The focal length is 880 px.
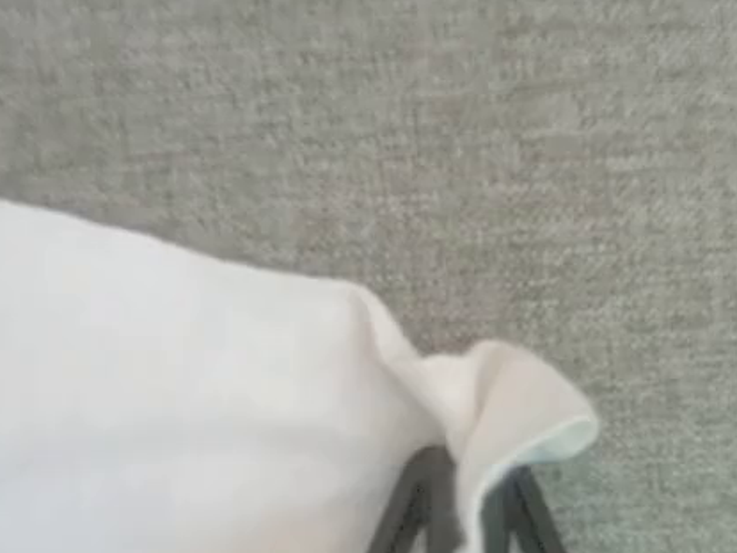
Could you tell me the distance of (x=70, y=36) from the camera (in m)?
0.113

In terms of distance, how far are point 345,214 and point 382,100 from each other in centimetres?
1.5

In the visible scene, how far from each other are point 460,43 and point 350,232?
0.087ft

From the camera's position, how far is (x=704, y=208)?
105 millimetres

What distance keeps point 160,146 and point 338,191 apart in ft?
0.074

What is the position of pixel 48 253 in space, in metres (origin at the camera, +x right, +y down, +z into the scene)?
(-0.039, -0.003, 0.111)

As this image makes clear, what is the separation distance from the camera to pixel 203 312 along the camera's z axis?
109mm

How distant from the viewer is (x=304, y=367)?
0.104 m

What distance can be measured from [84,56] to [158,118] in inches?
0.46

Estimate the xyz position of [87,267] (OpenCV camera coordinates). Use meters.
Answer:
(-0.034, -0.001, 0.111)

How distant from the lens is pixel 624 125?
0.352 feet

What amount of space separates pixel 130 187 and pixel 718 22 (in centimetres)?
7.4

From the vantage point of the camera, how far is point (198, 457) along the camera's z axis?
10.5 cm

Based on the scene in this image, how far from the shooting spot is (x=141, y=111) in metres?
0.112

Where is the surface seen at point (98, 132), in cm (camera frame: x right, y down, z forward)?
(-3.3, -1.7, 11.2)

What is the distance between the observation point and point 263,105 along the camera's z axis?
4.38 inches

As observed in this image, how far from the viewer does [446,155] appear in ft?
0.356
